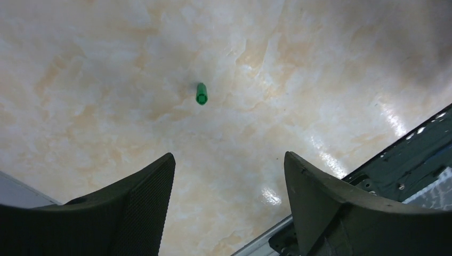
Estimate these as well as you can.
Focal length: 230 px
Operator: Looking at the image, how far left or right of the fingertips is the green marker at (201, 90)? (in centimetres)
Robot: 3.0 centimetres left.
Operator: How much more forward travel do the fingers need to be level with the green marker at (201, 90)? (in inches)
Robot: About 4.2 inches.
